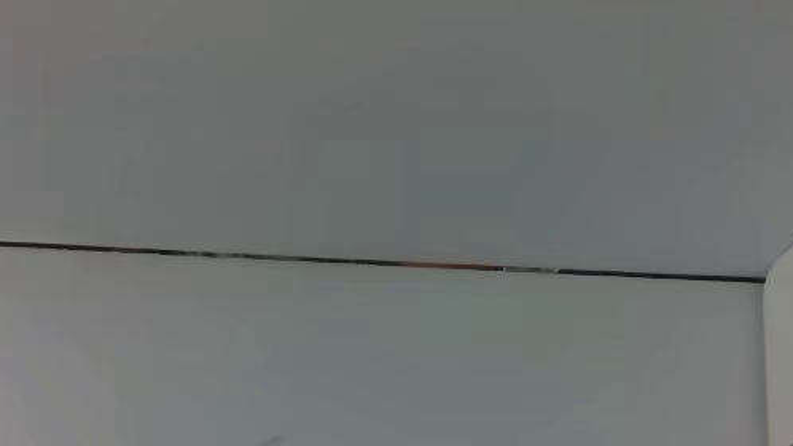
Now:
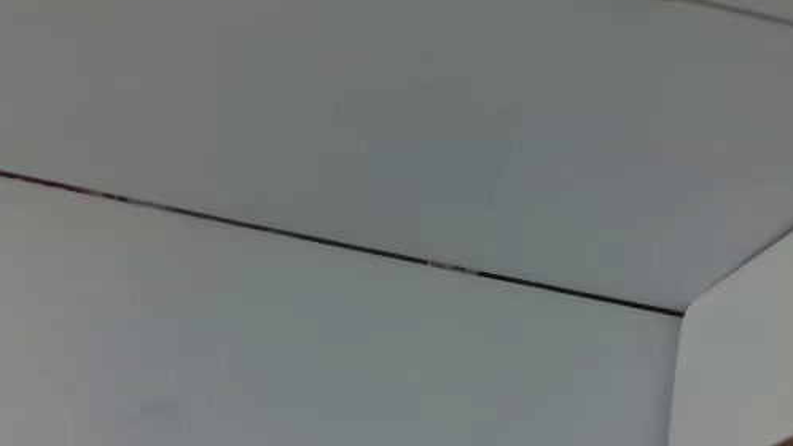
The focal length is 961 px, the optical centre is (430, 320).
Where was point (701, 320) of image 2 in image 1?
[781, 286]
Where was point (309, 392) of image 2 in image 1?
[406, 410]
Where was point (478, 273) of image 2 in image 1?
[556, 271]
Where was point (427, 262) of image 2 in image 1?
[500, 267]
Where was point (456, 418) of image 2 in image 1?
[551, 414]
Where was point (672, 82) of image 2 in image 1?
[710, 63]
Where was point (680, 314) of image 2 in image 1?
[761, 280]
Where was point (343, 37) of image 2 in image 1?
[386, 75]
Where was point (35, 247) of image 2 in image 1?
[135, 311]
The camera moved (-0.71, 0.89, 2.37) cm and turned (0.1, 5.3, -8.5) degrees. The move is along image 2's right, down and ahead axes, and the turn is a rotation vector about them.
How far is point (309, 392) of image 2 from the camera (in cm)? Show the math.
Match in image 1: (406, 410)
Lens distortion: small
Corrected for the turn = (406, 410) rotated by (-0.1, -5.3, 8.5) degrees = (304, 401)
Parallax in y = 401 - 392 = 9 px, too small to triangulate
Depth ≈ 78.5 cm
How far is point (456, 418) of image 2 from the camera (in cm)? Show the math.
Match in image 1: (551, 414)
Lens distortion: small
Corrected for the turn = (551, 414) rotated by (-0.1, -5.3, 8.5) degrees = (447, 425)
Parallax in x = 447 - 456 = -9 px, too small to triangulate
Depth ≈ 79.4 cm
